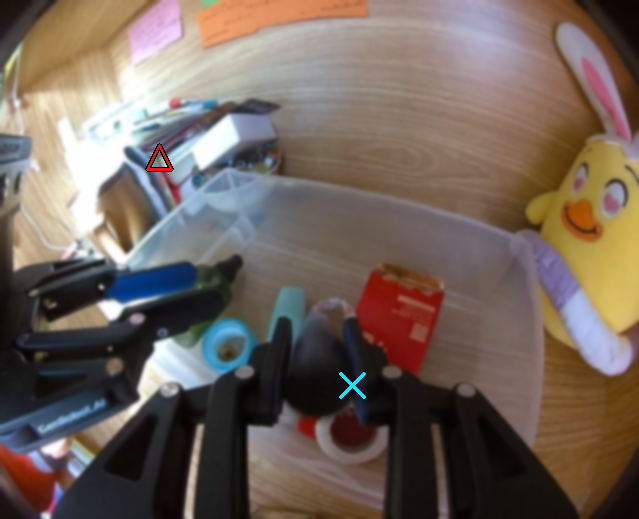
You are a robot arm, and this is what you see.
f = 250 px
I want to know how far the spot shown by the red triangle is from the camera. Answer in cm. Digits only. 22.0
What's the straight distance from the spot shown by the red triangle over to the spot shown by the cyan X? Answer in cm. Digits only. 28.8
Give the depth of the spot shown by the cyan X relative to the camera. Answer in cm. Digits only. 8.5
